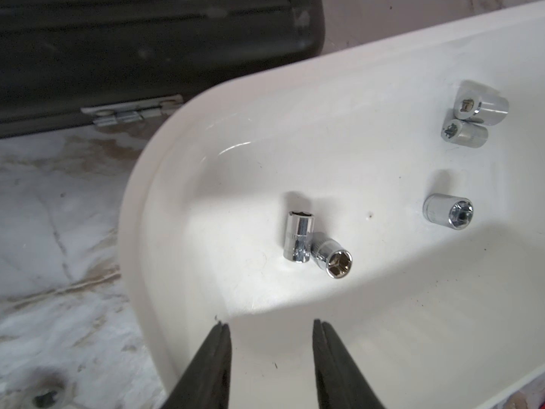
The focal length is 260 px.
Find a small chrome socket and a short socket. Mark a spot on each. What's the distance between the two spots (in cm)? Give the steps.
Small chrome socket: at (448, 209), depth ≈ 15.8 cm
Short socket: at (299, 224), depth ≈ 14.2 cm
Gap across the image ≈ 9.4 cm
Depth gap = 15.8 - 14.2 = 1.6 cm
Straight-line distance = √(gap across the image² + depth gap²) = √(9.4² + 1.6²) = 9.5 cm
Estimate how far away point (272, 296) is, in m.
0.158
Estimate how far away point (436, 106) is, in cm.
16.6
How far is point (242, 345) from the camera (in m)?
0.154
